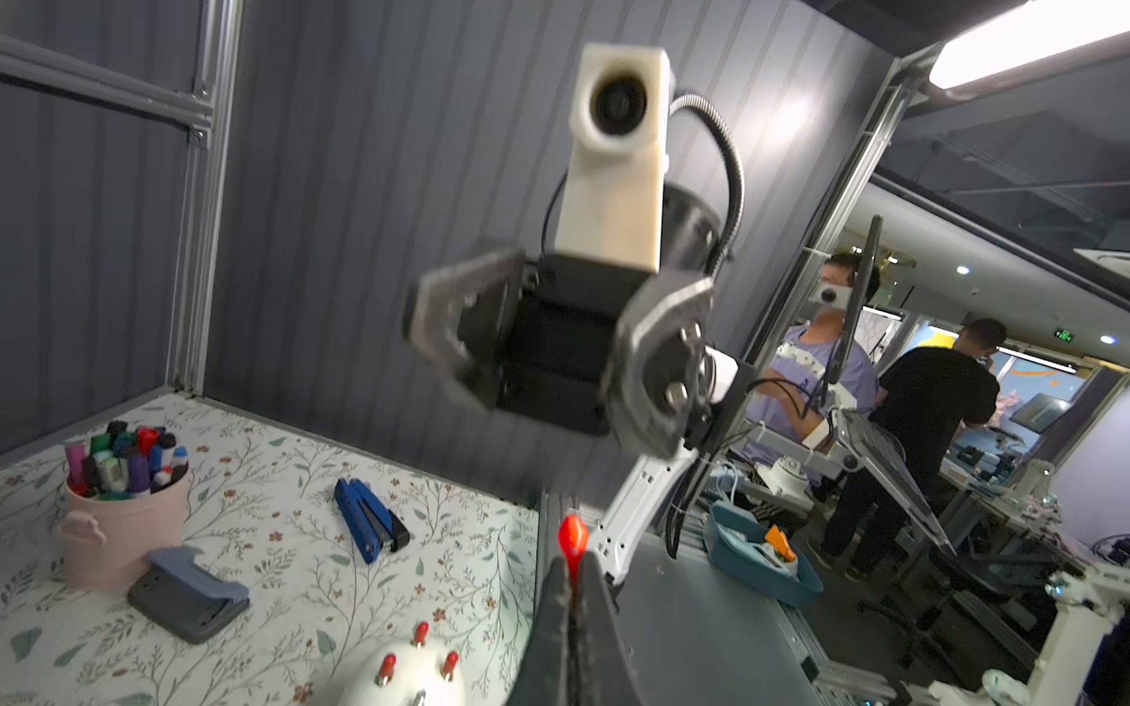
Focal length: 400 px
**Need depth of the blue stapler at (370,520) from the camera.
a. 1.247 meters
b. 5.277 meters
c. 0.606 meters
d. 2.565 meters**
c

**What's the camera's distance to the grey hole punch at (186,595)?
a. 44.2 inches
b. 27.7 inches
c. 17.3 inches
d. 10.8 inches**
c

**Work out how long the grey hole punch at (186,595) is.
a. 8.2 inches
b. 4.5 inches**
b

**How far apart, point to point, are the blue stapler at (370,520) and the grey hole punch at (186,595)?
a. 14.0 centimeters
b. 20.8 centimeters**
b

